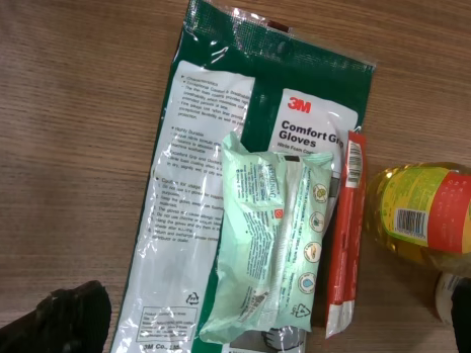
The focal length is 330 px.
With y measured upward from the image's bottom edge, which of the pale green wipes pack or the slim red packet at x=344, y=258 comes first when sorting by y ascending?
Answer:
the slim red packet
If the two vertical halves of the frame changed places, would the slim red packet at x=344, y=258 be found to the right of the centre line?
Answer:
no
